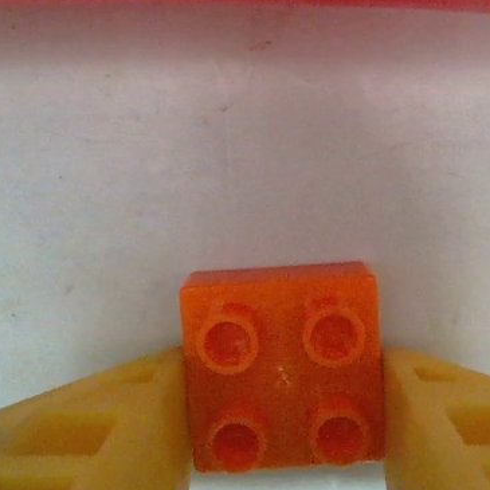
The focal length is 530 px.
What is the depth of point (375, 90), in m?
0.09
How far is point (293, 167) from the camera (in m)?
0.09
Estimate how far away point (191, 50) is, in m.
0.09
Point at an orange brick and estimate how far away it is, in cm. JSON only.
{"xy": [281, 340], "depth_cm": 8.4}
